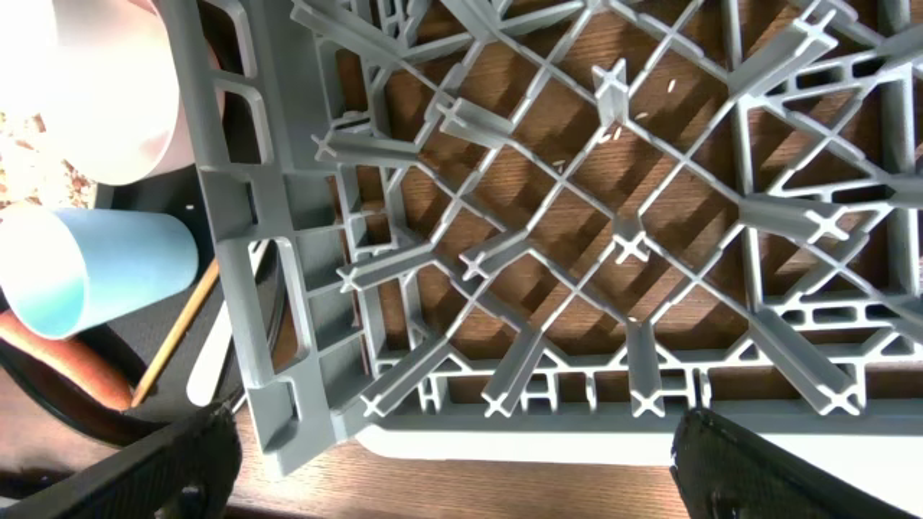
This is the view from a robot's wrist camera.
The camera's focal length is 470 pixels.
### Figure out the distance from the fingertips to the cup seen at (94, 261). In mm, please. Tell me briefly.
259 mm.

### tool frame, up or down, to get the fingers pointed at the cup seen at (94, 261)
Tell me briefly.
Shift down.

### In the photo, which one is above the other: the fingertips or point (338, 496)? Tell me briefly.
In the photo, the fingertips are above point (338, 496).

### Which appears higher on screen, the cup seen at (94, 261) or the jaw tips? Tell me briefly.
In the image, the cup seen at (94, 261) appears higher than the jaw tips.

